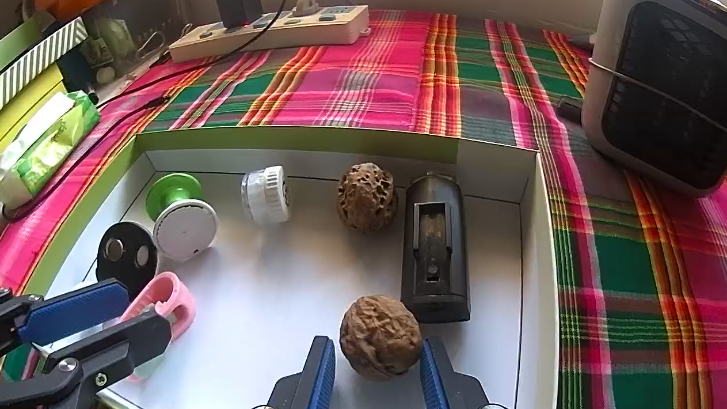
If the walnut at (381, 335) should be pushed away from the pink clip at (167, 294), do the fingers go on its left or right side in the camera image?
left

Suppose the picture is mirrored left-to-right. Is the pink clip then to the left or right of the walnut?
right

